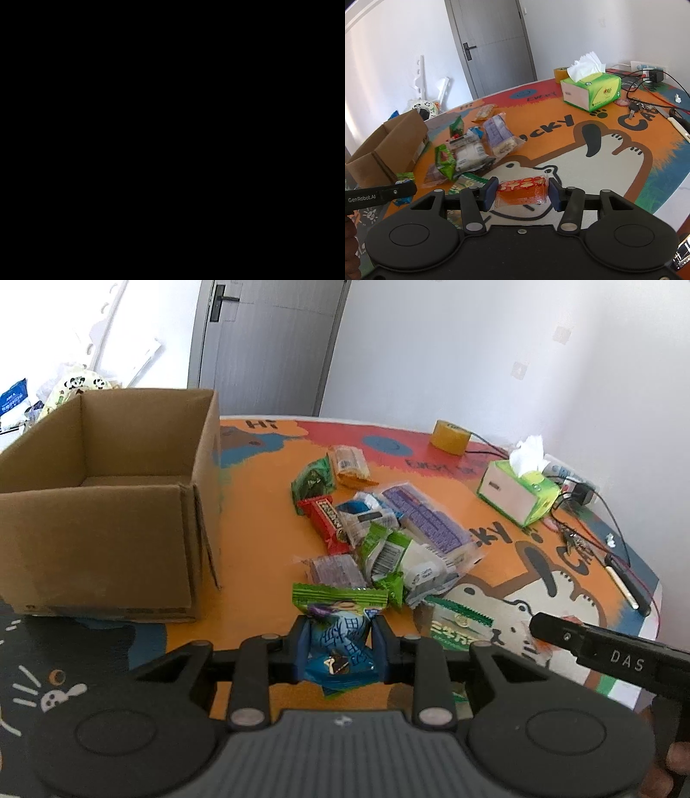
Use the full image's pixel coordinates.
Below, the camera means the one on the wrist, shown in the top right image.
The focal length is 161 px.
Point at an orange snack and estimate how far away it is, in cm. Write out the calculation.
Pixel: (523, 190)
Endpoints: (520, 179), (522, 205)
Apparent span = √((522 - 520)² + (205 - 179)²) = 26 px
Physical span ≈ 2.1 cm
Depth = focal length × physical span / apparent span = 161 × 2.1 / 26 = 13.0 cm
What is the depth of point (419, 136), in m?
0.339
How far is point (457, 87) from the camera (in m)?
1.794
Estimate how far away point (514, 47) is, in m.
1.752
